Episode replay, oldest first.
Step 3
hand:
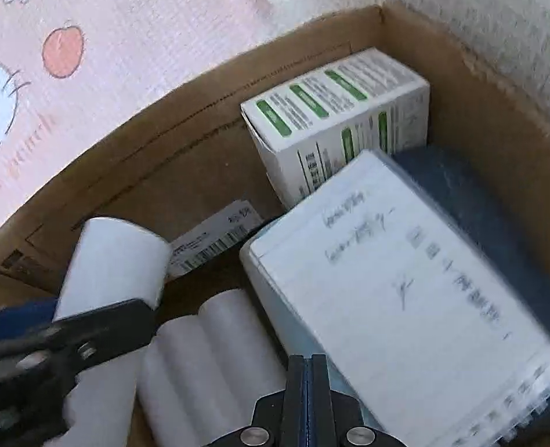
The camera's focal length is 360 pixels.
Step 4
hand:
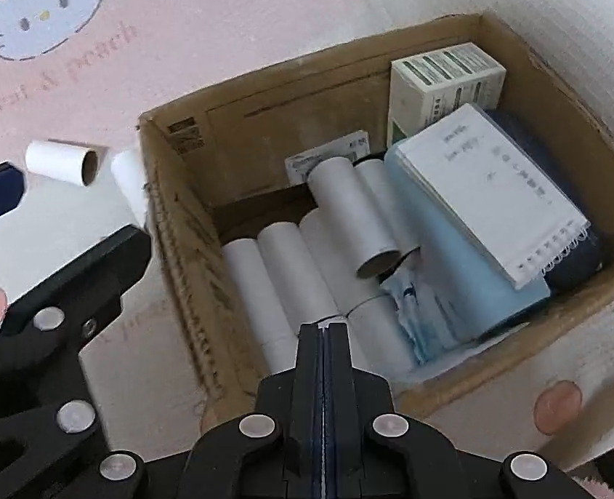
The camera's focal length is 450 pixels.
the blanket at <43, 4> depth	45.3cm.
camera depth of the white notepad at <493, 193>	29.8cm.
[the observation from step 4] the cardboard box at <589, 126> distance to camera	27.9cm.
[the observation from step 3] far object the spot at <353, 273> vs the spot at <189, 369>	The spot at <189, 369>.
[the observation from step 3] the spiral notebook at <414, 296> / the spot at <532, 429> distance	8.8cm.
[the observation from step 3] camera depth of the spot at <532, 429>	10.8cm.
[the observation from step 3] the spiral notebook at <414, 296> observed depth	13.9cm.
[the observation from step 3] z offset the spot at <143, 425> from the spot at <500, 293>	12.8cm.
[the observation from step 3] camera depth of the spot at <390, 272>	14.7cm.
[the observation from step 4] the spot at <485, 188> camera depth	30.1cm.
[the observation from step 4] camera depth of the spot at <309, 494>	7.0cm.
